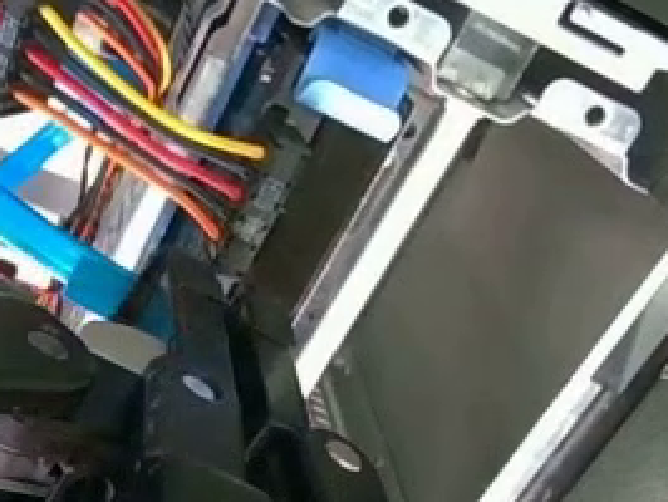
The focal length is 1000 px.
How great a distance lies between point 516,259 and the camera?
0.26m

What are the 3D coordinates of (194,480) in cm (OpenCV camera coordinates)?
(-1.3, 2.2, 9.2)

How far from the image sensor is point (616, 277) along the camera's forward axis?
20.8 centimetres

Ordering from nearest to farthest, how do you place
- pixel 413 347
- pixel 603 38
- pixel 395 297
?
pixel 603 38 → pixel 413 347 → pixel 395 297

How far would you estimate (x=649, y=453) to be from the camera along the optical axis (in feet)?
0.58

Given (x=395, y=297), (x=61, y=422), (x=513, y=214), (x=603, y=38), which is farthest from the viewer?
(x=395, y=297)

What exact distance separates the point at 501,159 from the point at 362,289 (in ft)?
0.42

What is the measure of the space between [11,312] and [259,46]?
3.07 inches

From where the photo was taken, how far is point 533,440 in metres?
0.18

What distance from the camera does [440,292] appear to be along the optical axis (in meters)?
0.30

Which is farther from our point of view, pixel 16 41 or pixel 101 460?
pixel 16 41

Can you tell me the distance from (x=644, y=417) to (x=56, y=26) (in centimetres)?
11.6

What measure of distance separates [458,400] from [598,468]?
0.258 feet

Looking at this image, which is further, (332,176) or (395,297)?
(395,297)

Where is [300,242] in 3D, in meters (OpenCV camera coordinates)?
(-0.006, -0.001, 0.176)

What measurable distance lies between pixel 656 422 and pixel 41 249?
0.346 feet

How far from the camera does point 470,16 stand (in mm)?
163

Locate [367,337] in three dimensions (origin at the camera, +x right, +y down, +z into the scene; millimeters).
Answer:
(11, 29, 337)

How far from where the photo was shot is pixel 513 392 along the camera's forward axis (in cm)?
22.8

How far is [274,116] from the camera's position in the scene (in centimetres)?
16.8

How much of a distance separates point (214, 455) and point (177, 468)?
0.01 meters

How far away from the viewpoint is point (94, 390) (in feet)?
0.37
